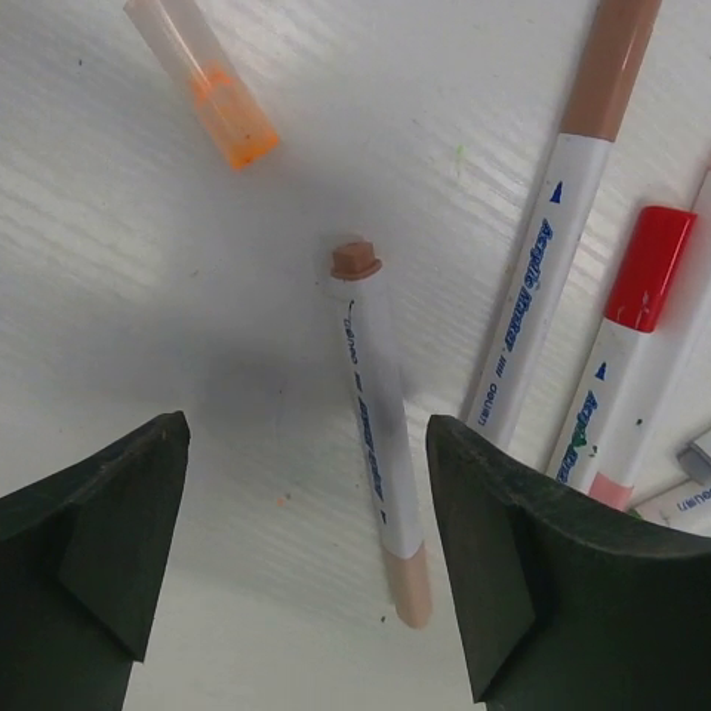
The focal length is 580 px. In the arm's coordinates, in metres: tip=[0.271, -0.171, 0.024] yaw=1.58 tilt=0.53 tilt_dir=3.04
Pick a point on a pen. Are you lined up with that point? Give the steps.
Pen: at (622, 28)
Spot straight below the gripper: (304, 406)
Offset right in the image ≈ 0.070 m
Offset up in the image ≈ 0.090 m
Image right, in the arm's axes = (cos(yaw), sin(yaw)) = (cos(1.58), sin(1.58)) = (-0.009, 1.000)
Image up, in the arm's axes = (-sin(yaw), cos(yaw)) = (-1.000, -0.009)
Move = offset right × image right + offset up × image up = 0.070 × (-0.009, 1.000) + 0.090 × (-1.000, -0.009) = (-0.091, 0.069) m
Target = tip + move = (0.271, -0.171) + (-0.091, 0.069) = (0.180, -0.102) m
Length of the move = √((-0.091)² + 0.069²) = 0.114 m
Lined up (within 0.02 m)? 0.114 ≥ 0.02, so no
